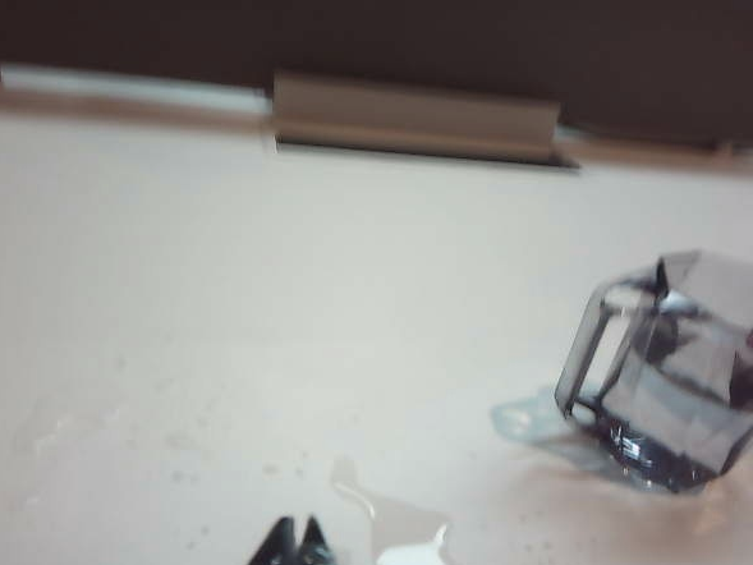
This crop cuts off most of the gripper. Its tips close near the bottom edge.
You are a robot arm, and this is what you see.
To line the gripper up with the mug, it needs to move 15.0 centimeters to the right.
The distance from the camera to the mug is 27.0 centimeters.
